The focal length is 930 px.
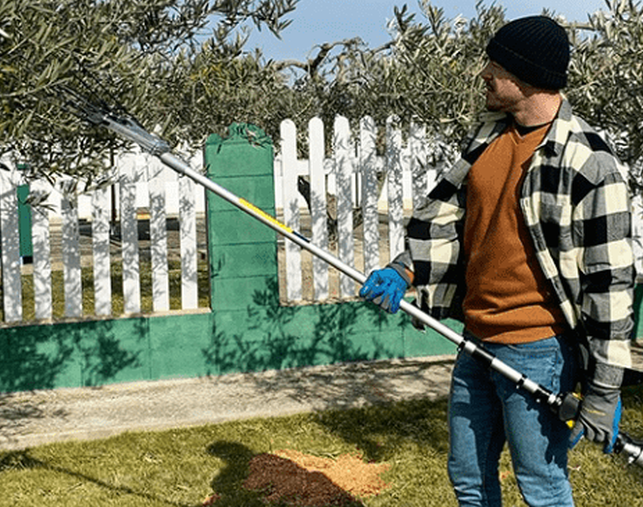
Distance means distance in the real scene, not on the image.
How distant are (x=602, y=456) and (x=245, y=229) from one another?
355cm

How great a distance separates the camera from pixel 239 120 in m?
9.50

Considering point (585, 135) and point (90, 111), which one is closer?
point (585, 135)

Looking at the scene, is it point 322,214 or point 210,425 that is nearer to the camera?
point 210,425

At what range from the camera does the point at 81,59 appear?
389 cm

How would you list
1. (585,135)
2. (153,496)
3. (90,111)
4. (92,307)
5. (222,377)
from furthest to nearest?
(92,307)
(222,377)
(153,496)
(90,111)
(585,135)

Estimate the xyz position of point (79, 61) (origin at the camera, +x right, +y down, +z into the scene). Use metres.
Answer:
(-1.01, -0.80, 3.89)

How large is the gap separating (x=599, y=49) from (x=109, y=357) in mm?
4428

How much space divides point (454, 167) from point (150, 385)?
182 inches

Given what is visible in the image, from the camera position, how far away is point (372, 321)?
799 cm

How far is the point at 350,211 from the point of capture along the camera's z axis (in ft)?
26.7

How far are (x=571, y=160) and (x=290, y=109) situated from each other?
7742mm

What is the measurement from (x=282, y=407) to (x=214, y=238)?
1793mm

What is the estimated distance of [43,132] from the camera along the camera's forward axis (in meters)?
4.53

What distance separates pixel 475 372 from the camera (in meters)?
3.42

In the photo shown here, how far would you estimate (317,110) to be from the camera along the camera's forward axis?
35.0 feet

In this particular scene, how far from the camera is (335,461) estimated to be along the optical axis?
548 centimetres

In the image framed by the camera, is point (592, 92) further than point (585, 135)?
Yes

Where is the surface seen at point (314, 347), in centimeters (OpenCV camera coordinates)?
(-6, 80, 792)

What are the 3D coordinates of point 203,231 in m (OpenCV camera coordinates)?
(-2.63, -0.50, 20.71)

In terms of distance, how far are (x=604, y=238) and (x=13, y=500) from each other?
348 centimetres

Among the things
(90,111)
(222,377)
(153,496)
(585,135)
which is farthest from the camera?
(222,377)

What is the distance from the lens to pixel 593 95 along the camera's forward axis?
6.27m
